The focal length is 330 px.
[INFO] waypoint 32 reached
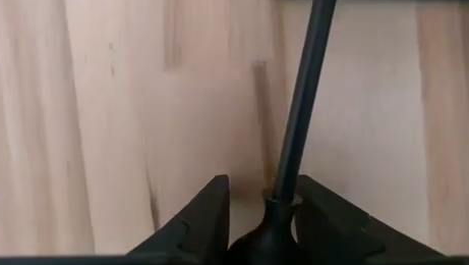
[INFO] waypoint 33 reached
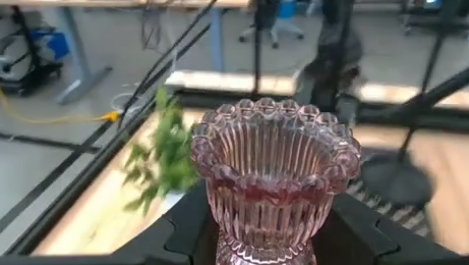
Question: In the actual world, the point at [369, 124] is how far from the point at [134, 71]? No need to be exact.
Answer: A string stretched from the point at [369, 124] to the point at [134, 71] would measure 107 inches.

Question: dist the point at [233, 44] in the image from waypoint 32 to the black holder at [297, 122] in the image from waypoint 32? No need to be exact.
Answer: The distance of the point at [233, 44] in the image from waypoint 32 from the black holder at [297, 122] in the image from waypoint 32 is about 1 inch.

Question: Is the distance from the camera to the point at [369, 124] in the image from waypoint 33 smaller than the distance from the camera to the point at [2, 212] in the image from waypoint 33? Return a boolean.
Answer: True

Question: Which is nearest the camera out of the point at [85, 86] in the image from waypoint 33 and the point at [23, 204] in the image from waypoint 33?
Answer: From the camera's viewpoint, the closer of the point at [85, 86] in the image from waypoint 33 and the point at [23, 204] in the image from waypoint 33 is the point at [23, 204] in the image from waypoint 33.

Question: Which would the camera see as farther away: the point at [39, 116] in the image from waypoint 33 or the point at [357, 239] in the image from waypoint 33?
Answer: Measured from the camera, the farther of the point at [39, 116] in the image from waypoint 33 and the point at [357, 239] in the image from waypoint 33 is the point at [39, 116] in the image from waypoint 33.

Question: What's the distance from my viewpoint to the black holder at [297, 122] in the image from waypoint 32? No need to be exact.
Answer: Along the camera's viewing axis, the black holder at [297, 122] in the image from waypoint 32 is 3 inches out.

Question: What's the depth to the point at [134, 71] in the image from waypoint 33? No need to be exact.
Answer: Measured from the camera, the point at [134, 71] in the image from waypoint 33 is 119 inches away.

